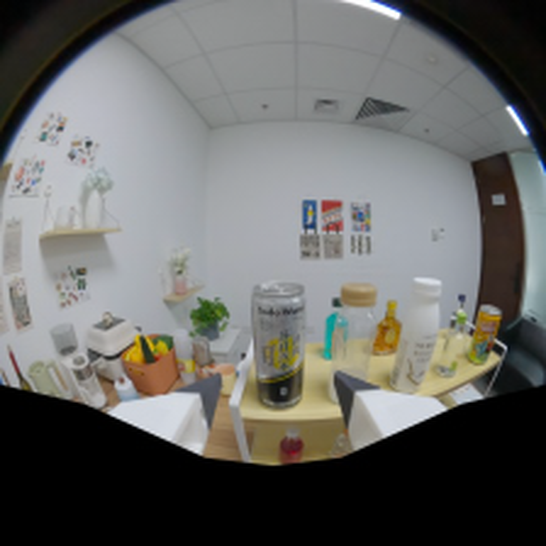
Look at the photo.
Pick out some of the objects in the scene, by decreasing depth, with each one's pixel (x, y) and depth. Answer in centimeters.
- green potted plant: [210, 318], 139.4 cm
- white bottle: [181, 342], 66.6 cm
- orange basket: [152, 379], 56.2 cm
- white rice cooker: [106, 342], 55.2 cm
- white bottle: [125, 388], 47.0 cm
- teal bottle: [335, 318], 31.6 cm
- clear glass bottle: [388, 330], 30.7 cm
- red bottle: [291, 447], 24.2 cm
- glass jar with lid: [352, 340], 20.1 cm
- white bottle: [420, 325], 19.4 cm
- silver soda can: [279, 305], 18.9 cm

